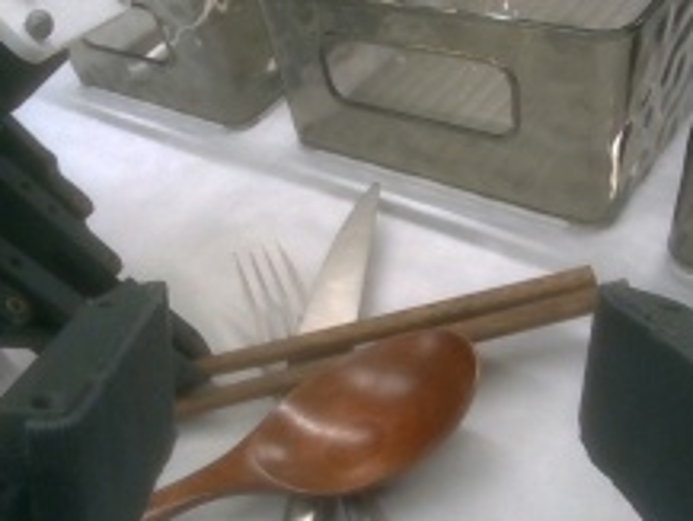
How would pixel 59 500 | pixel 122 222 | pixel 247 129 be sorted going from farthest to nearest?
1. pixel 247 129
2. pixel 122 222
3. pixel 59 500

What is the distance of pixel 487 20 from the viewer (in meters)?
0.222

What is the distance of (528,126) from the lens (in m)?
0.239

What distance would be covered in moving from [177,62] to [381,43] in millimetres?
129

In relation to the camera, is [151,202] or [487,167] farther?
[151,202]

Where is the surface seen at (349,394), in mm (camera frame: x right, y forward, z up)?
(1, 186, -36)

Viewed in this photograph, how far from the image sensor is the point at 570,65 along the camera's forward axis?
0.214m

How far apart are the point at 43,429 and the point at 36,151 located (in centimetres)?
17.3

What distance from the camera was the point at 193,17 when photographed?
310 mm

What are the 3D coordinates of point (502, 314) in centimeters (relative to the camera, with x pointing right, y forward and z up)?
(4.7, 21.2, -1.7)

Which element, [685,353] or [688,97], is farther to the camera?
[688,97]

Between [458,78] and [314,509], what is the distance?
0.545ft

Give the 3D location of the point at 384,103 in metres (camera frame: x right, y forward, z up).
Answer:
(0.015, 0.281, 0.062)

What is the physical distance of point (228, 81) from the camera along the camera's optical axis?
0.332m

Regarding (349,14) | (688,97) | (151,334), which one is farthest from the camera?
(688,97)

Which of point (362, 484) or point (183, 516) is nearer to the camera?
point (362, 484)

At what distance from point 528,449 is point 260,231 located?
143 millimetres

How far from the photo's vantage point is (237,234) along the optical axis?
0.955ft

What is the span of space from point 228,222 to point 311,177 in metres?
0.042

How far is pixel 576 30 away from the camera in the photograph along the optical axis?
205 millimetres

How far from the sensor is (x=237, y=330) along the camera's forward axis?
9.87 inches

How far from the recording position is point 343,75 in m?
0.280

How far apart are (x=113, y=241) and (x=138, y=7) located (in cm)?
11.5
